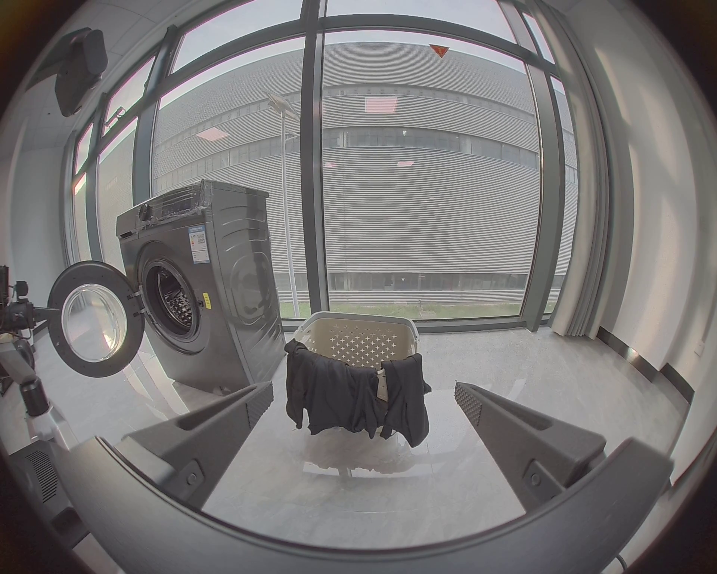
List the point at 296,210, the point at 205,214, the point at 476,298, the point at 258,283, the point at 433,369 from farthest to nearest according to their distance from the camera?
the point at 476,298
the point at 296,210
the point at 433,369
the point at 258,283
the point at 205,214

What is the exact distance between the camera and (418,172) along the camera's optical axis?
0.946 metres

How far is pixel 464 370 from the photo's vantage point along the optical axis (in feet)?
2.753

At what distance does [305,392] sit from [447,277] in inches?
40.14

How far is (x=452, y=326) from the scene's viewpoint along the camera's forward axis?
116.4 cm

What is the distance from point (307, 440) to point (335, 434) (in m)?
0.098

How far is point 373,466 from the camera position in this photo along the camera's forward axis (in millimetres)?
465

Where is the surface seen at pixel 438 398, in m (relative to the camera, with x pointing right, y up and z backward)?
(0.329, -0.462, -0.707)

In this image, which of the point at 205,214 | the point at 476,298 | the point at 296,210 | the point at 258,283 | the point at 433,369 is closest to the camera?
the point at 205,214

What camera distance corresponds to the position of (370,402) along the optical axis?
460mm

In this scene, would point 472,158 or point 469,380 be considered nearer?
point 469,380

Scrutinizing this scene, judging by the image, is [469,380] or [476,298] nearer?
[469,380]

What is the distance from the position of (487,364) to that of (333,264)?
1019 millimetres

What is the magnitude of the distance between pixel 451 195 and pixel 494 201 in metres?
0.294

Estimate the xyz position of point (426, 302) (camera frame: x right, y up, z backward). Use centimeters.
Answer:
(42.9, -10.2, -119.7)

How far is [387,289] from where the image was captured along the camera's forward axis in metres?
1.178

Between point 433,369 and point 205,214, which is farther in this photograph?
point 433,369

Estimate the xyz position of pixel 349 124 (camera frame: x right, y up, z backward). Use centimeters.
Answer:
(-5.1, 87.9, -86.5)

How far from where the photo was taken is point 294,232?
107.0 centimetres

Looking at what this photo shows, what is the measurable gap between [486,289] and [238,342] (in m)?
1.385

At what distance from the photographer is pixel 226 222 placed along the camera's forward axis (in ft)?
1.703

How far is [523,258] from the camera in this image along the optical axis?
1070 millimetres

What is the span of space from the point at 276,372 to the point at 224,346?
0.366 m
